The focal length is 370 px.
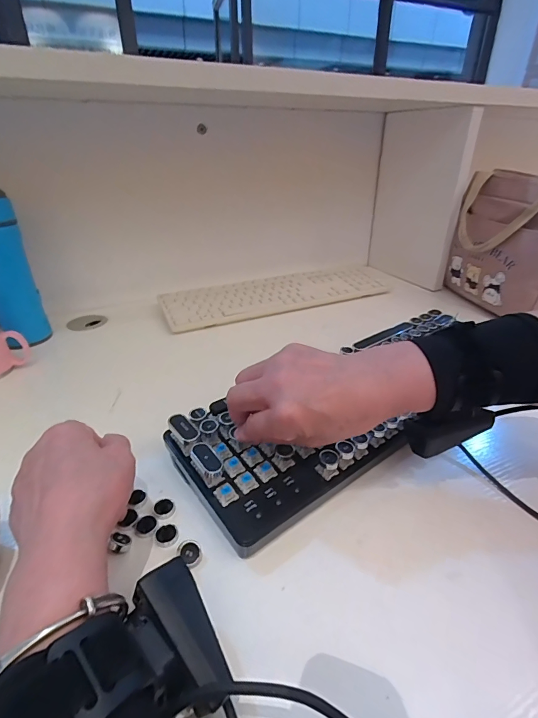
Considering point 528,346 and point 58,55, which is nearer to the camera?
point 528,346

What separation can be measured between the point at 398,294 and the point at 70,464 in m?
0.657

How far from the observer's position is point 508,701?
19.9 centimetres

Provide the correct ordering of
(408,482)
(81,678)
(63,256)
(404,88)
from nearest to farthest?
(81,678), (408,482), (404,88), (63,256)

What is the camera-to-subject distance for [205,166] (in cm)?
68.5

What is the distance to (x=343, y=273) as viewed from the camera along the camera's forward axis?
2.483ft

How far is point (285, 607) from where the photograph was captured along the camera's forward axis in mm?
238

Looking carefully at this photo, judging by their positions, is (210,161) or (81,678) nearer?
(81,678)

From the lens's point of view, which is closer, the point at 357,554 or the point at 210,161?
the point at 357,554

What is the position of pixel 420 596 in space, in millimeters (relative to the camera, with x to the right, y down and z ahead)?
(101, 158, 246)

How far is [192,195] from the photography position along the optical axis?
717 millimetres

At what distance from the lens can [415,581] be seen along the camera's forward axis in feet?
0.834

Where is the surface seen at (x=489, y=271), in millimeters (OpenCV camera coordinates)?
(369, -146, 616)

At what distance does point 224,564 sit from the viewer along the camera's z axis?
0.259 metres

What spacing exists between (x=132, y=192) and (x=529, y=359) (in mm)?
656

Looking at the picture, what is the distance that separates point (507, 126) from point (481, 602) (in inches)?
47.30

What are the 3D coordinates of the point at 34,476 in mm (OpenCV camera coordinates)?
(-141, 71, 222)

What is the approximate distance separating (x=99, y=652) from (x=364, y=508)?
0.693 ft

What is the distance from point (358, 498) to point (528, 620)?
0.417 feet

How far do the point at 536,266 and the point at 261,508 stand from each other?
0.555 meters

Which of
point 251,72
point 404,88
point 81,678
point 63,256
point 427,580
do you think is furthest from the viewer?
point 63,256

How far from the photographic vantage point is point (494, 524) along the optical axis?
29.2 centimetres

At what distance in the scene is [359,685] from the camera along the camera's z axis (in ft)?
0.666
